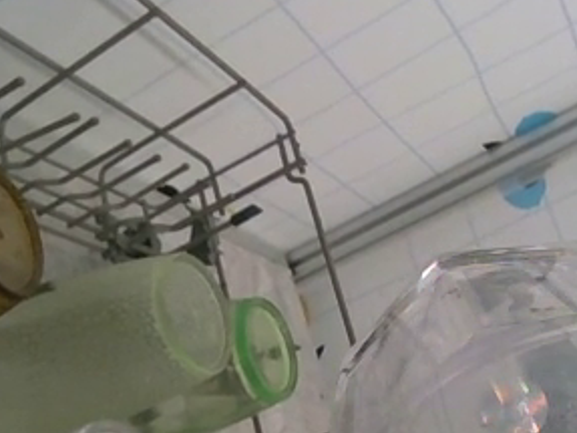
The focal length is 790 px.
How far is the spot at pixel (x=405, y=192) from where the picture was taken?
around 35.8 in

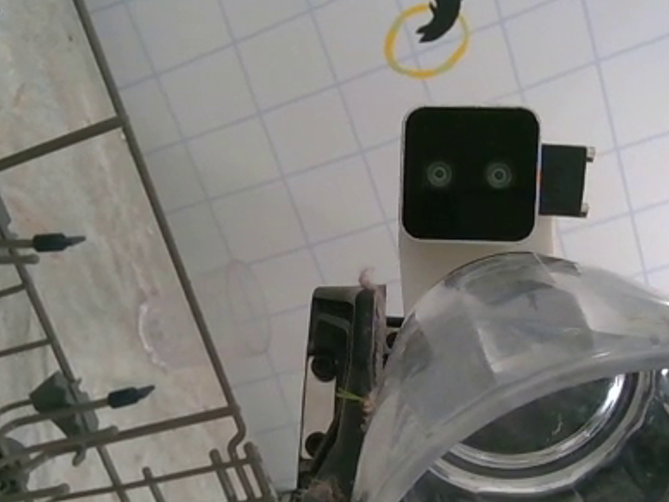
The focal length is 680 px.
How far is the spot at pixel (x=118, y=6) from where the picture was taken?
around 27.2 in

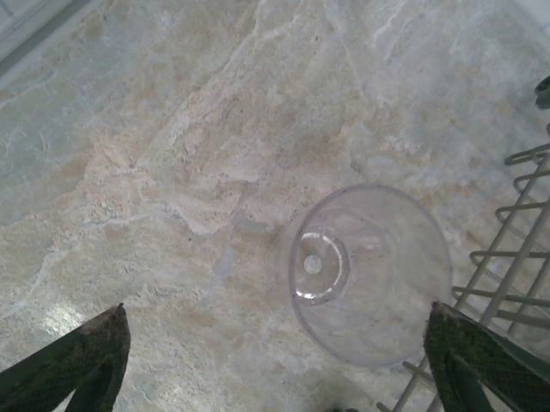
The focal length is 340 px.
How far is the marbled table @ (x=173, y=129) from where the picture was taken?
around 9.0 in

